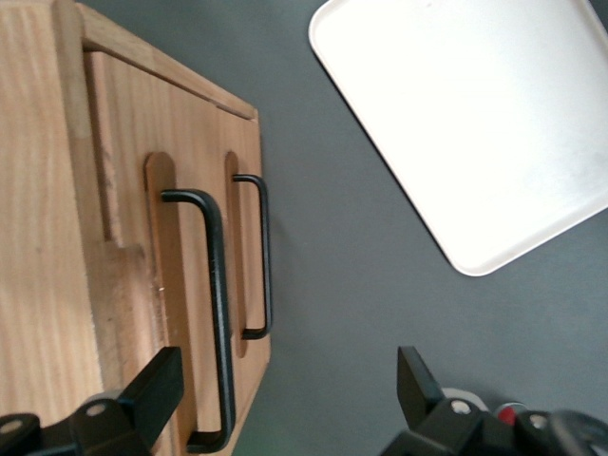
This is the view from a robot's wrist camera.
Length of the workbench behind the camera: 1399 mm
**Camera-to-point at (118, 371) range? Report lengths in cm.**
17.9

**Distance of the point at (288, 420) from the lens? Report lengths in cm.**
55.0

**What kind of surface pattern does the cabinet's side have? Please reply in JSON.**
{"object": "cabinet side", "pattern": "natural wood grain"}

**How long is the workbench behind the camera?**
1399 mm

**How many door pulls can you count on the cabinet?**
There are two door pulls on the cabinet.

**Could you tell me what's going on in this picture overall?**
A light wooden cabinet with black handles stands on a dark grey surface, with a white rounded-corner tray lying nearby. Black gripper parts reach in from the bottom edge of the view.

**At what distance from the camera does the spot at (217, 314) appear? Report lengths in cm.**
21.7

